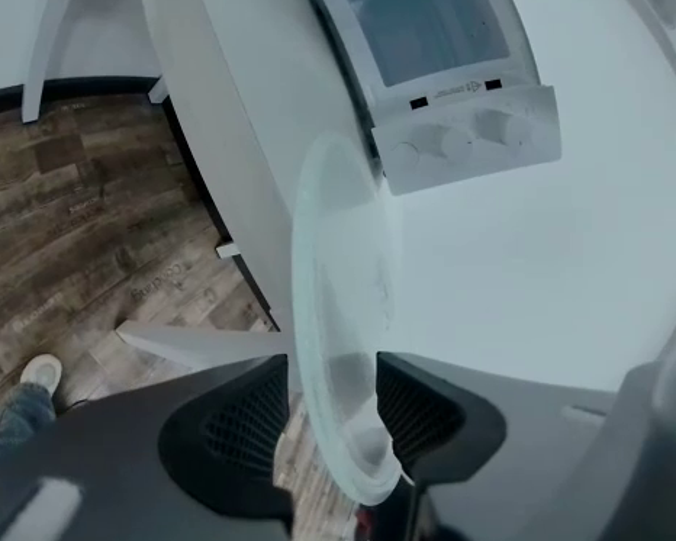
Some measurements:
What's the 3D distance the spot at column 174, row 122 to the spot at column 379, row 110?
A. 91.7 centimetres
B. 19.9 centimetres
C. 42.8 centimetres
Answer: A. 91.7 centimetres
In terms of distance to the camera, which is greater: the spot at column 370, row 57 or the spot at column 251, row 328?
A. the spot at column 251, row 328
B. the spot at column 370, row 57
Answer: A. the spot at column 251, row 328
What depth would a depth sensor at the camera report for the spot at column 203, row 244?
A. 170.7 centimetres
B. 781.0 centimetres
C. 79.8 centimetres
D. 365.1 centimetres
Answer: C. 79.8 centimetres
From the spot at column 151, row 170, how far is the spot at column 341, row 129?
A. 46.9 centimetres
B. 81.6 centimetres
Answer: B. 81.6 centimetres
